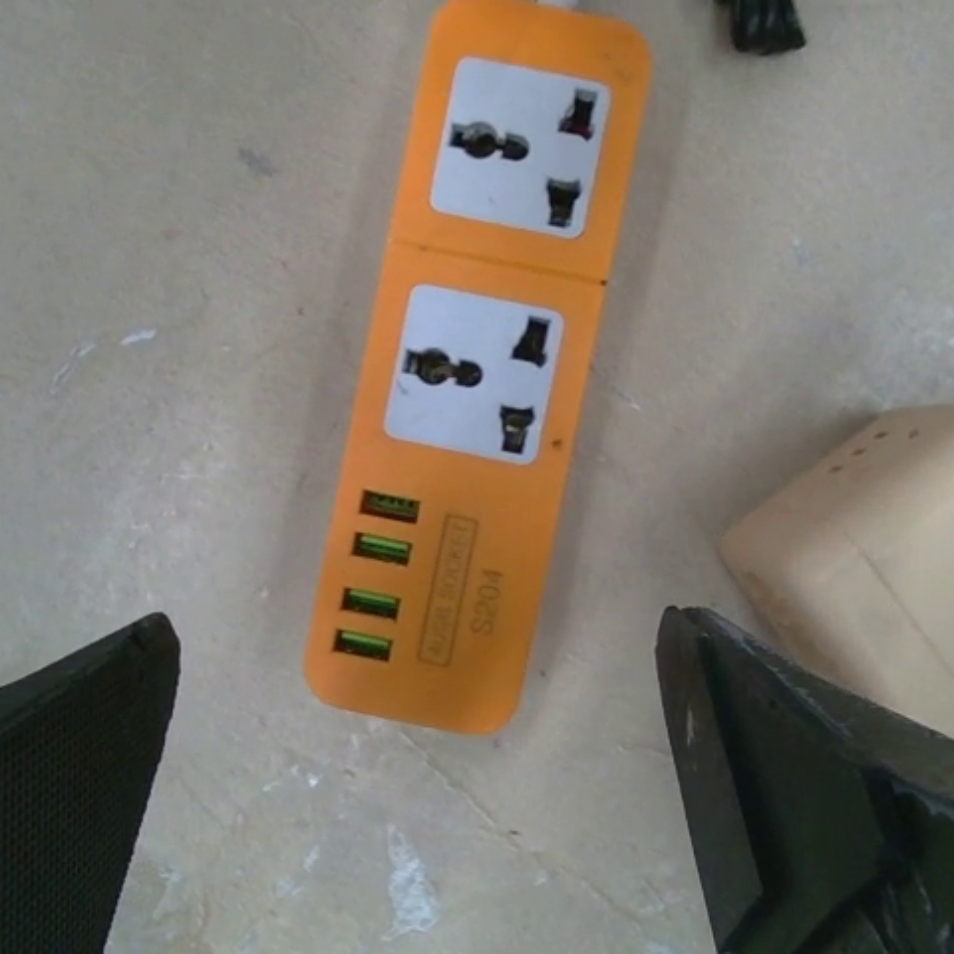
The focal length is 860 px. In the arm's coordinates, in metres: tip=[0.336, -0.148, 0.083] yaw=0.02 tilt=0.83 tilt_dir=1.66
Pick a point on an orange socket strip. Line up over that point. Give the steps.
Orange socket strip: at (535, 70)
Where the gripper would land: (451, 592)
Gap right in the picture ~ 0.018 m
Gap up in the picture ~ 0.112 m
Picture right, in the arm's axes = (cos(yaw), sin(yaw)) = (cos(0.02), sin(0.02)) = (1.000, 0.020)
Picture up, in the arm's axes = (-sin(yaw), cos(yaw)) = (-0.020, 1.000)
Move = gap right * picture right + gap up * picture up = 0.018 * (1.000, 0.020) + 0.112 * (-0.020, 1.000) = (0.016, 0.112) m
New position = tip + move = (0.336, -0.148) + (0.016, 0.112) = (0.352, -0.036) m
Distance to move = sqrt(0.016**2 + 0.112**2) = 0.113 m
Lined up before moving (within 0.02 m)? 0.113 >= 0.02, so no
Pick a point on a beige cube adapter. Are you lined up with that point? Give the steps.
Beige cube adapter: at (945, 581)
Where the gripper would land: (451, 592)
Gap right in the picture ~ 0.094 m
Gap up in the picture ~ 0.006 m
Picture right, in the arm's axes = (cos(yaw), sin(yaw)) = (cos(0.02), sin(0.02)) = (1.000, 0.020)
Picture up, in the arm's axes = (-sin(yaw), cos(yaw)) = (-0.020, 1.000)
Move = gap right * picture right + gap up * picture up = 0.094 * (1.000, 0.020) + 0.006 * (-0.020, 1.000) = (0.094, 0.008) m
New position = tip + move = (0.336, -0.148) + (0.094, 0.008) = (0.430, -0.140) m
Distance to move = sqrt(0.094**2 + 0.008**2) = 0.094 m
Lined up (within 0.02 m)? 0.094 >= 0.02, so no
